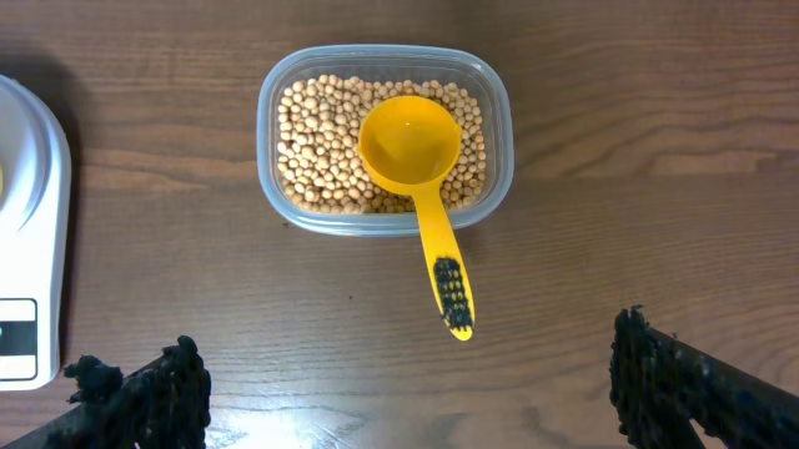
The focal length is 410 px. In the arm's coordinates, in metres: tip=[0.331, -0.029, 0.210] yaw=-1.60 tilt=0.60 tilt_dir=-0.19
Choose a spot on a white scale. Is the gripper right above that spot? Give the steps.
White scale: pixel (34, 150)
Spot straight below the gripper: (365, 313)
Gap right in the image: about -0.222 m
Gap up in the image: about 0.109 m
Image right, in the arm's axes = (cos(yaw), sin(yaw)) = (cos(-1.60), sin(-1.60)) = (-0.029, -1.000)
Image up, in the arm's axes = (-sin(yaw), cos(yaw)) = (1.000, -0.029)
Move = gap right * image right + gap up * image up = -0.222 * (-0.029, -1.000) + 0.109 * (1.000, -0.029) = (0.115, 0.219) m
New position = tip + move = (0.331, -0.029) + (0.115, 0.219) = (0.446, 0.190) m
Length of the move = sqrt(0.115^2 + 0.219^2) = 0.247 m
Lined up (within 0.02 m)? 0.247 >= 0.02, so no
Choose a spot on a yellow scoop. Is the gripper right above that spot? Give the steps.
Yellow scoop: pixel (408, 147)
Spot straight below the gripper: (365, 313)
Gap right in the image: about 0.026 m
Gap up in the image: about 0.112 m
Image right, in the arm's axes = (cos(yaw), sin(yaw)) = (cos(-1.60), sin(-1.60)) = (-0.029, -1.000)
Image up, in the arm's axes = (-sin(yaw), cos(yaw)) = (1.000, -0.029)
Move = gap right * image right + gap up * image up = 0.026 * (-0.029, -1.000) + 0.112 * (1.000, -0.029) = (0.111, -0.029) m
New position = tip + move = (0.331, -0.029) + (0.111, -0.029) = (0.442, -0.058) m
Length of the move = sqrt(0.111^2 + (-0.029)^2) = 0.115 m
Lined up (within 0.02 m)? 0.115 >= 0.02, so no
